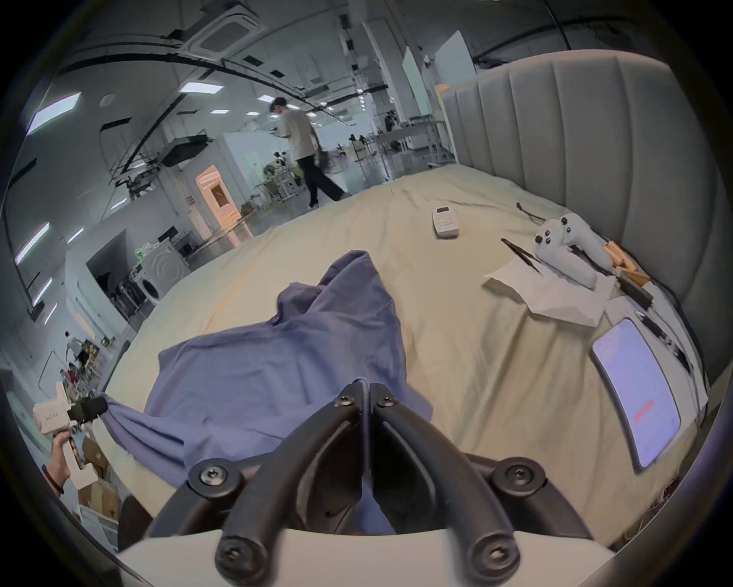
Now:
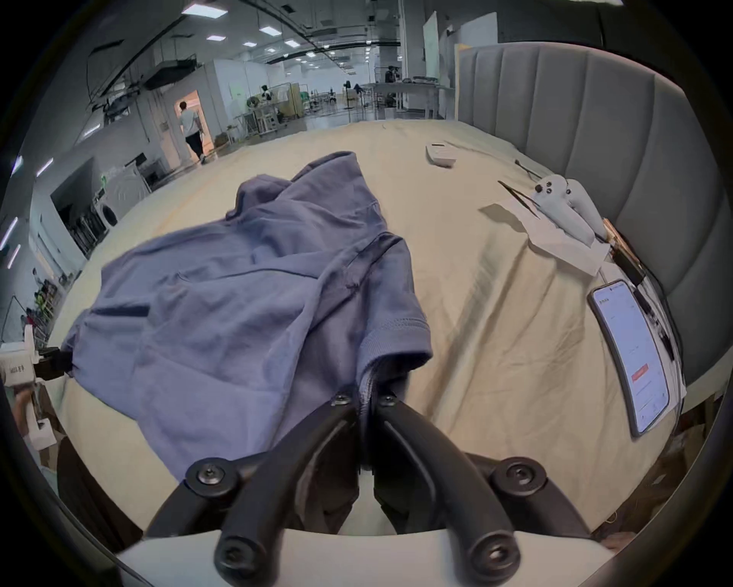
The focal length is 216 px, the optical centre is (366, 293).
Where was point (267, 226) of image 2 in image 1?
[306, 336]
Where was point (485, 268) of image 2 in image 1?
[484, 354]
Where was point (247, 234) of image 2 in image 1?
[291, 339]
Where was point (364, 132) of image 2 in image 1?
[375, 203]
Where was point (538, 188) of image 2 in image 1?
[538, 239]
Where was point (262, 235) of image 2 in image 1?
[303, 343]
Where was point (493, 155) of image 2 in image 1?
[496, 204]
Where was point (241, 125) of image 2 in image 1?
[263, 193]
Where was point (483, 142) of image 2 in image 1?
[485, 188]
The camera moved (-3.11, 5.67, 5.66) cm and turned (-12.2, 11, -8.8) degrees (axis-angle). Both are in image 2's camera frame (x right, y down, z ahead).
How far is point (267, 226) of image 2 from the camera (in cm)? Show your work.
In image 1: (306, 336)
Lens distortion: too large to triangulate
Depth ≈ 21.3 cm
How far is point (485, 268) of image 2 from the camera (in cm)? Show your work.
In image 1: (484, 354)
Lens distortion: too large to triangulate
Depth ≈ 17.9 cm
